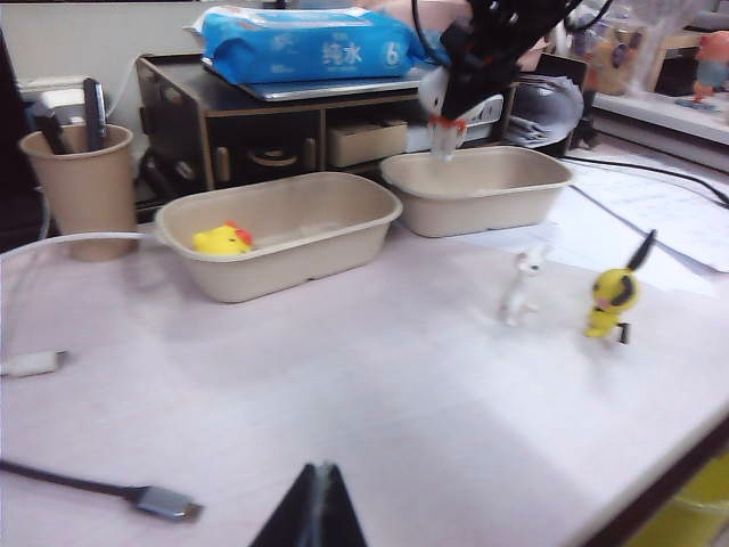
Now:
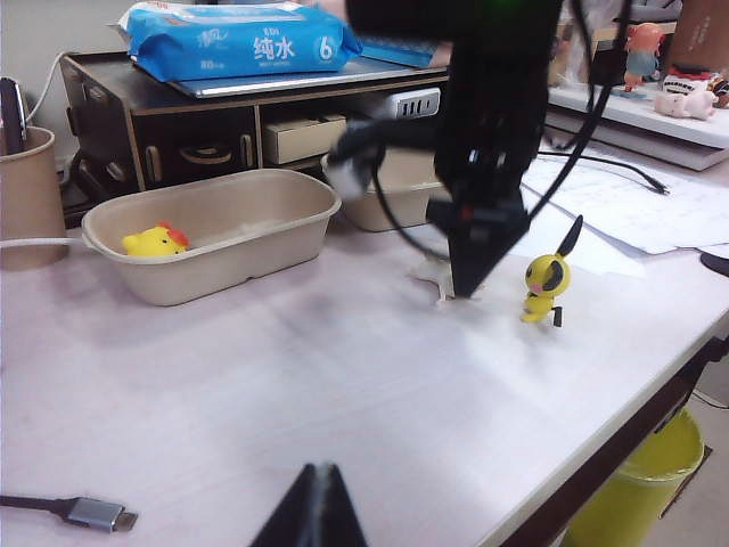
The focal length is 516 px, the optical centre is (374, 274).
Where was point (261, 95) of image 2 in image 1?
[327, 99]
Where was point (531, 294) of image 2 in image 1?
[597, 309]
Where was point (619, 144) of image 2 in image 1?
[685, 156]
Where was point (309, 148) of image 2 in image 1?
[371, 153]
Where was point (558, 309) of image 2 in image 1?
[625, 325]
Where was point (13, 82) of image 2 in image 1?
[94, 82]
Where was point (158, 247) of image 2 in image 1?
[226, 246]
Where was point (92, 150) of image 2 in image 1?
[162, 149]
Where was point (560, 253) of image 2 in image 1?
[631, 268]
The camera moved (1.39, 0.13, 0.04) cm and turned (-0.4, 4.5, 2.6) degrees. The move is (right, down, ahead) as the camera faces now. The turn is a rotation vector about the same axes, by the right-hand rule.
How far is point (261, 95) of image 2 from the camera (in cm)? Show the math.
In image 1: (327, 99)
Lens distortion: small
Corrected for the turn = (327, 99) rotated by (0.4, -4.5, -2.6) degrees = (277, 96)
Disparity in x = 277 - 261 = 16 px
Pixels from centre = 277 - 374 = -97 px
Depth = (focal length * move right - pixels from centre * move ahead) / disparity = (516 * 1.39 - (-97) * 0.04) / 16 = (717.24 - (-3.88)) / 16 = 721.12 / 16 = 45.1 cm
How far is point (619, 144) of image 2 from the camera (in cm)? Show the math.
In image 1: (685, 156)
Lens distortion: small
Corrected for the turn = (685, 156) rotated by (0.4, -4.5, -2.6) degrees = (627, 145)
Disparity in x = 627 - 619 = 8 px, too small to triangulate
Depth by eye ~ 73.9 cm
